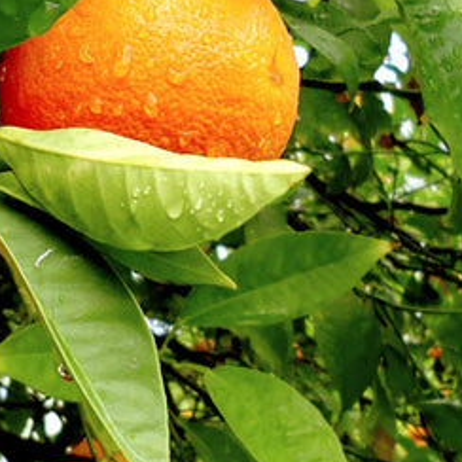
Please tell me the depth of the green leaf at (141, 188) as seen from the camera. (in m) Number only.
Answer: 0.33
